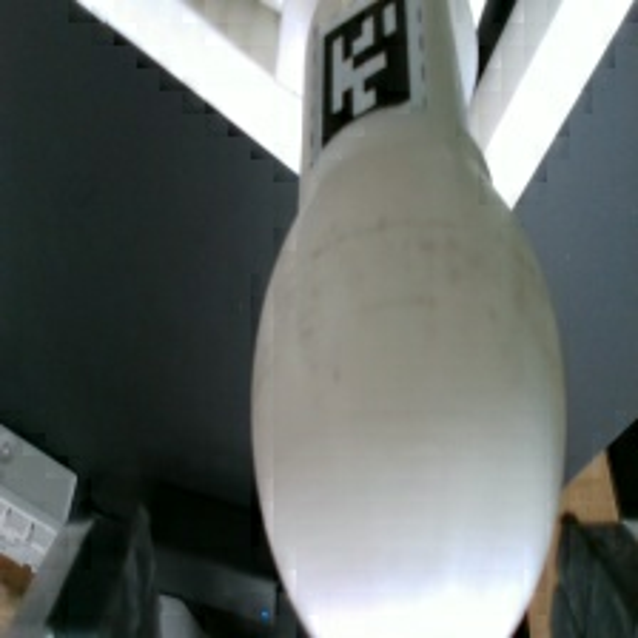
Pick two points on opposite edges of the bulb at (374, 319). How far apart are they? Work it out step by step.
True size ≈ 5.0 cm
Opposite edges: (260, 319), (553, 319)
Size in pixels = 553 − 260 = 293 px
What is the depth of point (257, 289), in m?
0.280
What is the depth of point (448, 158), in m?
0.079
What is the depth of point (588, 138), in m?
0.210
